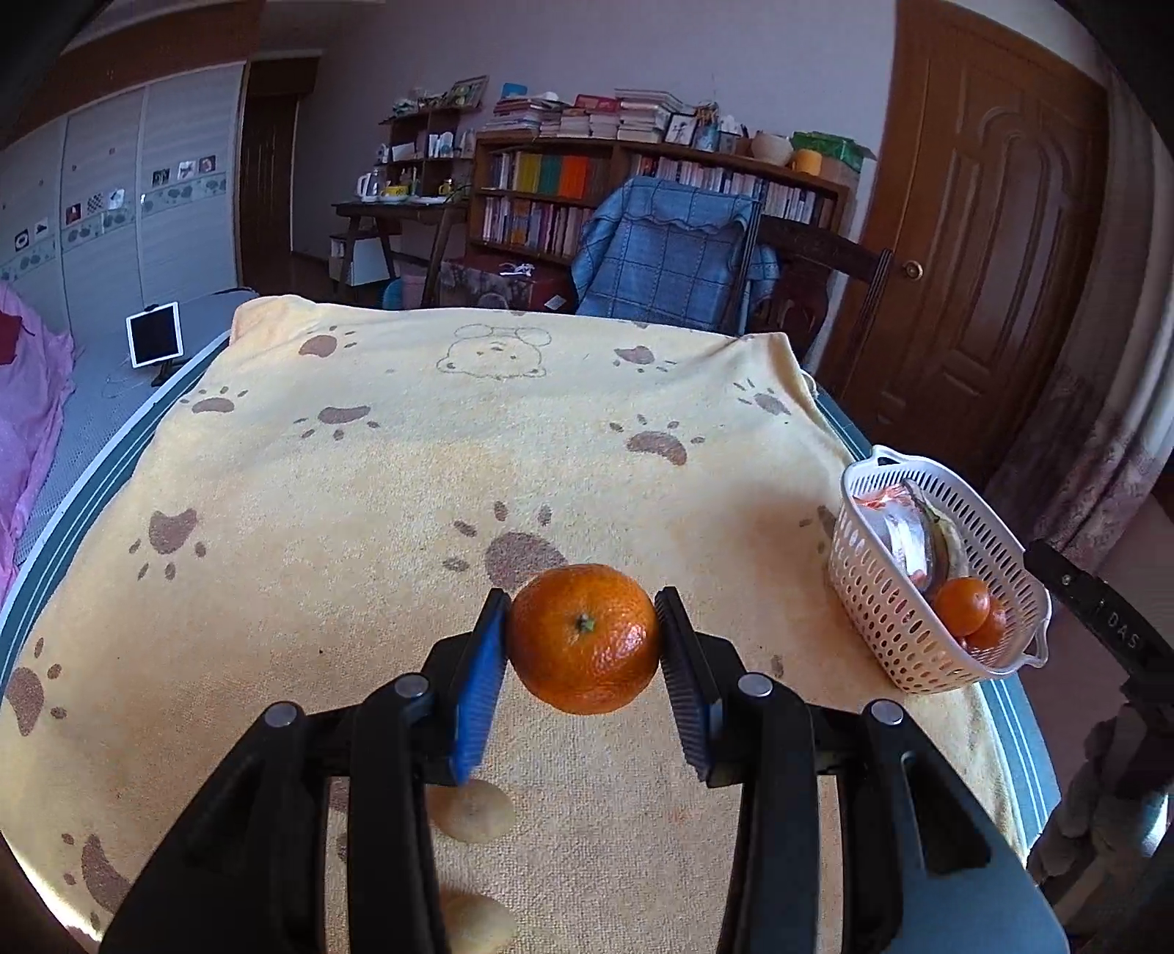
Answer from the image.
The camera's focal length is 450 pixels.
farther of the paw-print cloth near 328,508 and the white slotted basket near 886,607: The paw-print cloth.
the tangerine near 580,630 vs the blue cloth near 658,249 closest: The tangerine.
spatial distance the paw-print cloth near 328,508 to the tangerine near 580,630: 20.9 centimetres.
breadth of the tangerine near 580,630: 3.7 centimetres.
